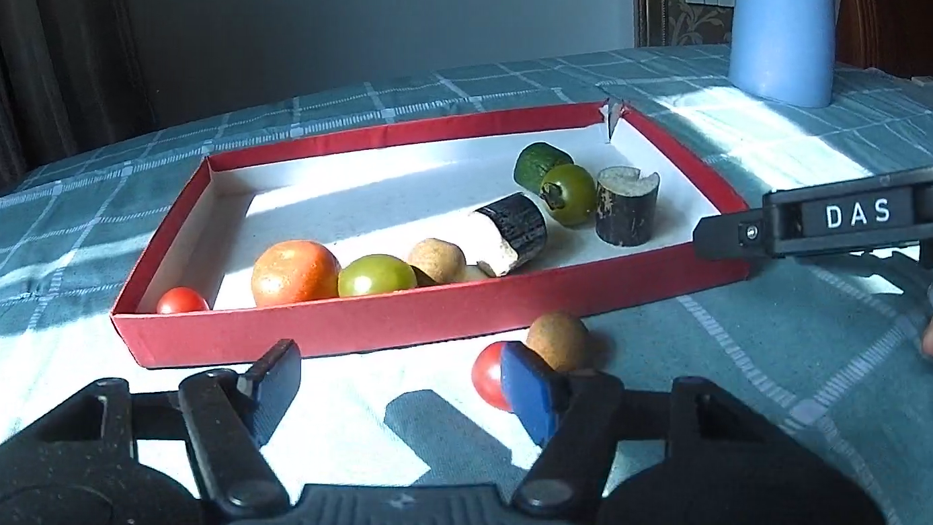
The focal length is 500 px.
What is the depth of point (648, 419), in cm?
8.0
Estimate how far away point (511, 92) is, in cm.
51.8
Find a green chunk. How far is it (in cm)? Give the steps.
Location: (540, 157)
Endpoints: (517, 183), (556, 148)
Size in pixels = sqrt((556 - 517)^2 + (183 - 148)^2) = 52 px
True size ≈ 3.3 cm
Depth = focal length * true size / size in pixels = 500 * 3.3 / 52 = 31.7 cm
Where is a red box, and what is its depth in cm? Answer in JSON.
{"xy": [319, 181], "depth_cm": 36.2}
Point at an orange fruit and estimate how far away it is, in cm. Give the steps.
Location: (289, 272)
Endpoints: (251, 277), (339, 265)
Size in pixels = sqrt((339 - 251)^2 + (277 - 265)^2) = 89 px
True size ≈ 4.1 cm
Depth = focal length * true size / size in pixels = 500 * 4.1 / 89 = 23.0 cm
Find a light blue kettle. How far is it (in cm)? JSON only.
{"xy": [782, 17], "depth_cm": 41.2}
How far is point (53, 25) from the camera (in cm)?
85.6
